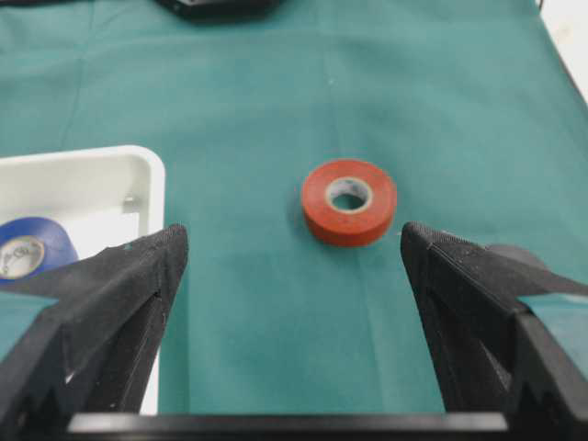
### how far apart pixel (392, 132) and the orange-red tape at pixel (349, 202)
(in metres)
It comes to 0.094 meters.

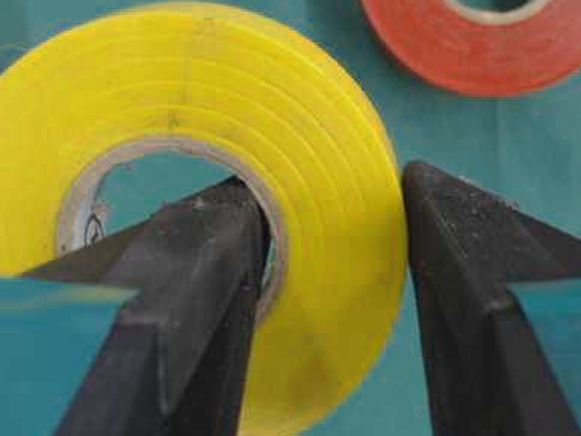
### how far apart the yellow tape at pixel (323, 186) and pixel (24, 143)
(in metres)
It comes to 0.043 meters.

